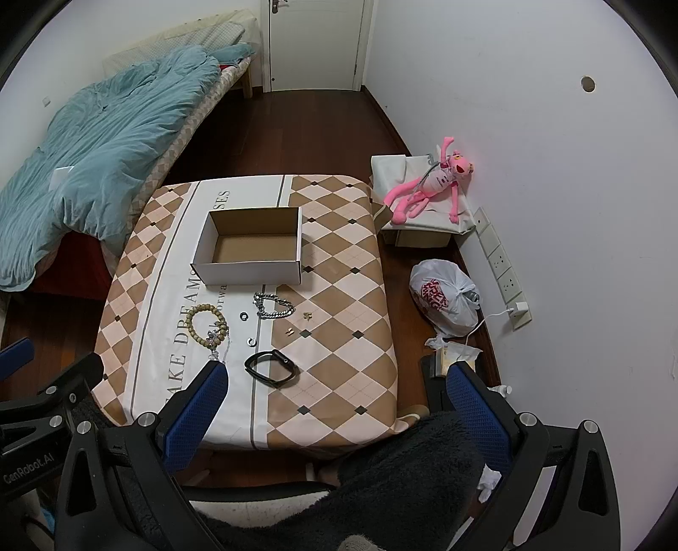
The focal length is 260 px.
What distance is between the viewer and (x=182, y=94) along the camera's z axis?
695 millimetres

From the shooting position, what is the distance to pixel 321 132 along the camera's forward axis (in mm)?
1521

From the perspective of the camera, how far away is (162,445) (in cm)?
5.7

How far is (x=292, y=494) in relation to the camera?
0.31 m

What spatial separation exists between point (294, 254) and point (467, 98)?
2.986ft

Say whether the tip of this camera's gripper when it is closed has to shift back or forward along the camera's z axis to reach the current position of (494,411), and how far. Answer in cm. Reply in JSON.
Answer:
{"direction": "back", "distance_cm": 6.0}

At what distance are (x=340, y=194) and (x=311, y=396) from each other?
43.2 cm

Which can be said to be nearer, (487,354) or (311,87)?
(487,354)

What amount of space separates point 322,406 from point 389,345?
144mm

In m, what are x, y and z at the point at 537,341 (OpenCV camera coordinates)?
(0.581, 0.154, 0.583)

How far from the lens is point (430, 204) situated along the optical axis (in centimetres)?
95.3

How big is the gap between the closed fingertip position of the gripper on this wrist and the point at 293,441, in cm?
27.9

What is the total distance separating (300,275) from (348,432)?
0.26 metres

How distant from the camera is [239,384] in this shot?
36.0 cm

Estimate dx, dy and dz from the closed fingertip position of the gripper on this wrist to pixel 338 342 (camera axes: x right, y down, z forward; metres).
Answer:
(0.002, 0.049, 0.278)

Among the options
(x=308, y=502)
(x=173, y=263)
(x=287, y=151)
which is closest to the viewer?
(x=308, y=502)

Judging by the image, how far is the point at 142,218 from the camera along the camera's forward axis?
504 millimetres

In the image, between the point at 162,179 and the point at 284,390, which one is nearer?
the point at 284,390

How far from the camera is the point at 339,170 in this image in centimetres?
131.9

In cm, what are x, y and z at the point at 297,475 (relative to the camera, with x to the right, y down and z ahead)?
(-11.7, 56.2, 63.1)

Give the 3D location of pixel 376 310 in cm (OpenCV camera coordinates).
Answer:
(6.7, 3.8, 43.7)

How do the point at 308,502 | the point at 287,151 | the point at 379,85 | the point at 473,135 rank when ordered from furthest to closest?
the point at 379,85 > the point at 287,151 > the point at 473,135 > the point at 308,502

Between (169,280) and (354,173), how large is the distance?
1146 mm

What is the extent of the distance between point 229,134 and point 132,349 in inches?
66.12

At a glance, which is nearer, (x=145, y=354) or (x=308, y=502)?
(x=308, y=502)

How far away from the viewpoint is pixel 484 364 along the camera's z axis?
2.632 feet

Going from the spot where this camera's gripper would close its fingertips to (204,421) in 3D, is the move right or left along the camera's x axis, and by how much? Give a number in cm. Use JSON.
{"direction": "left", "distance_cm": 5.3}
